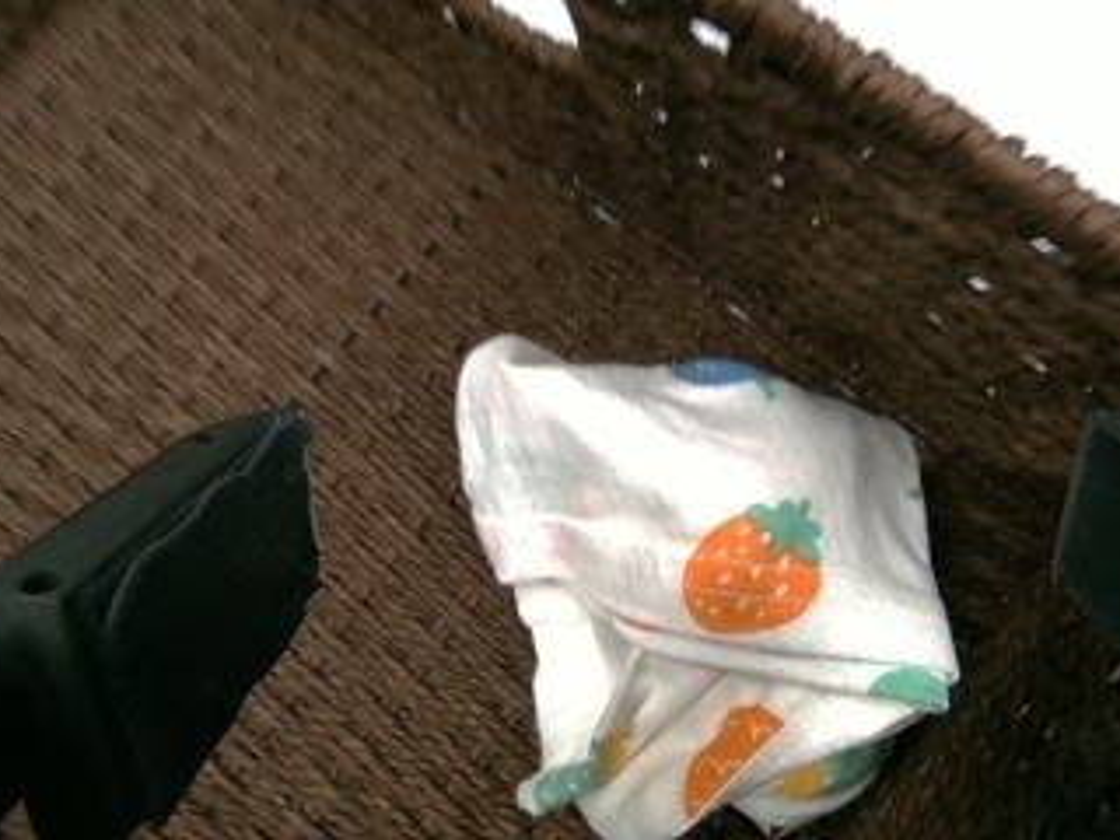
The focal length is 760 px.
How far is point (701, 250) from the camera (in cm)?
19.8
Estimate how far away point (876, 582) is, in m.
0.147
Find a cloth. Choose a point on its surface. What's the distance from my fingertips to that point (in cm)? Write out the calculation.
Where the fingertips would meet: at (698, 433), depth ≈ 11.2 cm
Cloth: at (694, 495), depth ≈ 15.0 cm
Ahead = object depth − fingertip depth = 15.0 − 11.2 = 3.8 cm
Right of the fingertips ≈ 0.3 cm
Down from the fingertips ≈ 1.3 cm
Total distance = √(ahead² + right² + down²) = √(3.8² + 0.3² + 1.3²) = 4.0 cm
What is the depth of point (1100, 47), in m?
0.215
